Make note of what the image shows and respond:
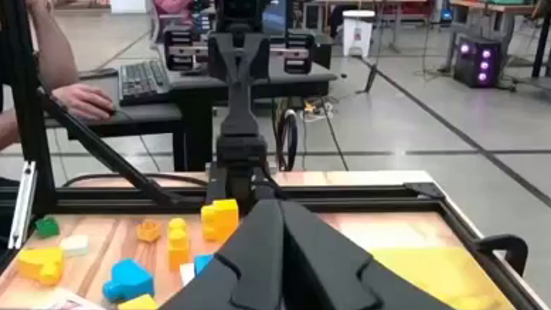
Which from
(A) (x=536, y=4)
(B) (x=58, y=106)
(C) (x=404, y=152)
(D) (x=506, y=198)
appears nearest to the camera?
(B) (x=58, y=106)

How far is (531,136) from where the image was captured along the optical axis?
12.579 ft

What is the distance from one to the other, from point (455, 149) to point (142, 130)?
9.579ft

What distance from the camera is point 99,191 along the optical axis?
865 millimetres

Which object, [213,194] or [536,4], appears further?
[536,4]

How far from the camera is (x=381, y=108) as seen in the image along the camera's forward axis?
4414 millimetres

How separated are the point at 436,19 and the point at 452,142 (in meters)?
2.943

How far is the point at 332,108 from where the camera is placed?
14.327 feet

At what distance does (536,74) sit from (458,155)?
239.3cm

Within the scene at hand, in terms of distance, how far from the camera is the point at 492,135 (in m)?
3.841

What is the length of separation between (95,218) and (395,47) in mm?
6287

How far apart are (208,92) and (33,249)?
23.82 inches

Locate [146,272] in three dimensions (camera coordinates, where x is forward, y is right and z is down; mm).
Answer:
(627, -178, 161)

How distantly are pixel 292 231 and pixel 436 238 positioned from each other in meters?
0.770

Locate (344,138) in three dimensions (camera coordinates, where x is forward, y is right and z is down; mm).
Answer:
(3687, 535, -136)

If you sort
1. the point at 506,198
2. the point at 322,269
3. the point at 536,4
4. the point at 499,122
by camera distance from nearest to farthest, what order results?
the point at 322,269
the point at 506,198
the point at 499,122
the point at 536,4

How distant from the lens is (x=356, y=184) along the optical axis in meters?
0.953

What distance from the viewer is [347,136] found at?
12.211 ft

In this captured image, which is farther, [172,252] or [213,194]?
[213,194]

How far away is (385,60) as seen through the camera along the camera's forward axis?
615.7 centimetres

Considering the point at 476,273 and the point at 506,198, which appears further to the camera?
the point at 506,198

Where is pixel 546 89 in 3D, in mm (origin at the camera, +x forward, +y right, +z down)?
(4820, 2697, -658)

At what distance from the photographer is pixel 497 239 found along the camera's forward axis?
727 millimetres
